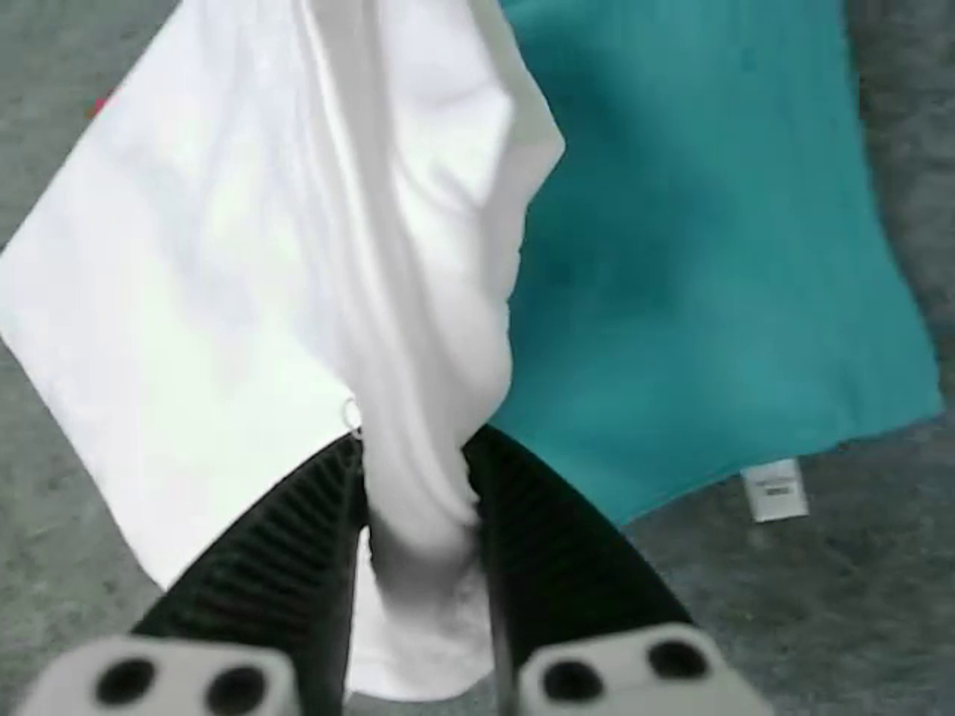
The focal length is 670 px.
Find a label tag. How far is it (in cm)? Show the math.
Location: (773, 485)
Edge pixels: (748, 497), (802, 486)
Size in the image = sqrt((802 - 748)**2 + (497 - 486)**2) = 55 px
Physical size ~ 1.7 cm
Depth = focal length * physical size / size in the image = 670 * 1.7 / 55 = 20.7 cm
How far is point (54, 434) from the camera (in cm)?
21.8
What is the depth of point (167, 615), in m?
0.083
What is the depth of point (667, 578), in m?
0.219
